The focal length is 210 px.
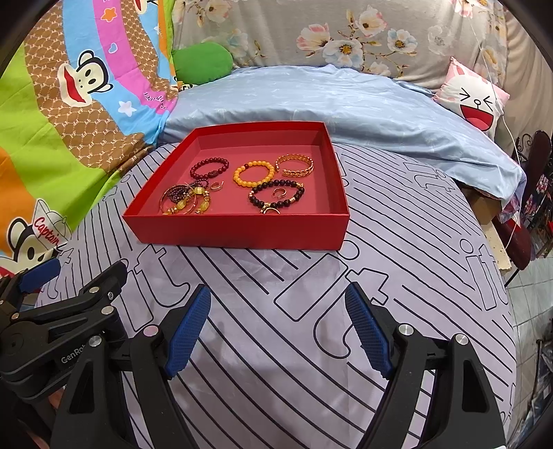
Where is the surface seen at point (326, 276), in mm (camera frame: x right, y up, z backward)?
(46, -41, -196)

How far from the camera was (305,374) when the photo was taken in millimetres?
139

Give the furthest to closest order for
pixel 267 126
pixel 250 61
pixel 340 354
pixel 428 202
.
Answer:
pixel 250 61
pixel 267 126
pixel 428 202
pixel 340 354

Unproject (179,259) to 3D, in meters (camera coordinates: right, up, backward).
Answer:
(-0.108, -0.030, -0.217)

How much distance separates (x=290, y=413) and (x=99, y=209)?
1.375 ft

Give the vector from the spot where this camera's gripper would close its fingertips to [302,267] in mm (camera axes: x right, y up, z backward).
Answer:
(23, 2, -74)

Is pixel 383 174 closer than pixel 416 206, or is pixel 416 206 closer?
pixel 416 206

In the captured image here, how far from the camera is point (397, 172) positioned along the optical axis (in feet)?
1.010

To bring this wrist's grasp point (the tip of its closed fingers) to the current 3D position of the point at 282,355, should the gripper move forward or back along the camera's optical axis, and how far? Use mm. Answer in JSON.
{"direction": "forward", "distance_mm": 22}

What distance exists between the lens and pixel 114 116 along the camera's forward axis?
36.9 centimetres

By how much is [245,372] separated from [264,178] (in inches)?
9.81

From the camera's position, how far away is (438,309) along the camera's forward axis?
15.7cm

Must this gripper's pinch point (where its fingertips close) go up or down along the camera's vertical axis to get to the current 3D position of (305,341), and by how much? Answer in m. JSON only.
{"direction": "down", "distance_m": 0.052}

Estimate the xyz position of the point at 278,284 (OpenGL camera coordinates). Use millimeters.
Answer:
(1, -48, -194)

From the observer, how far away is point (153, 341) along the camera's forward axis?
0.062 meters

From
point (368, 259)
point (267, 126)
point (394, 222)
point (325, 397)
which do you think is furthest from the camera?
point (267, 126)

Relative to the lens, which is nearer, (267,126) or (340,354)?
(340,354)

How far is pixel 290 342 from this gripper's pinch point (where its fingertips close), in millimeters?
61

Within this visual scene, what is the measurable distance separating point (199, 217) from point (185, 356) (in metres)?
0.136

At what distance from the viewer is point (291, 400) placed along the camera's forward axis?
126 millimetres

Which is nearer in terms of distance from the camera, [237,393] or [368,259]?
[237,393]

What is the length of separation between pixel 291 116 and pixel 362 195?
28.4 cm

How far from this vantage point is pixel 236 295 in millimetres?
188

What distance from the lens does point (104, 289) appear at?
0.312 feet

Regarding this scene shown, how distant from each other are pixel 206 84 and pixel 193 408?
3.662 ft

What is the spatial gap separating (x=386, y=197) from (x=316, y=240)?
0.142 metres

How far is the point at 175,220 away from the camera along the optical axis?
0.194 metres
